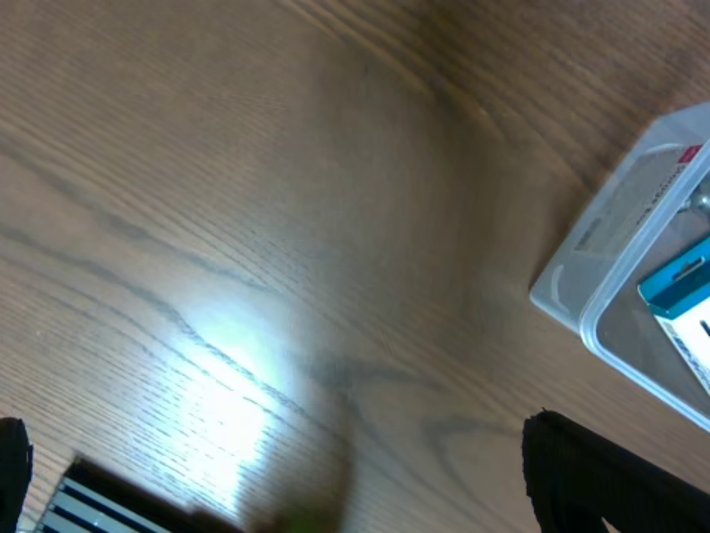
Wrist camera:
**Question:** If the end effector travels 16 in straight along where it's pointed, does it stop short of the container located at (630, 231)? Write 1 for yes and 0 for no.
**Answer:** 0

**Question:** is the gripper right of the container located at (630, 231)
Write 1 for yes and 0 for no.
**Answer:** 0

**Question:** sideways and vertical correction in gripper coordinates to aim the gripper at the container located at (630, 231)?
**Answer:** right: 7.8 in, then down: 1.2 in

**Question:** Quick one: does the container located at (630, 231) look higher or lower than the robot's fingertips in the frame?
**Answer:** higher

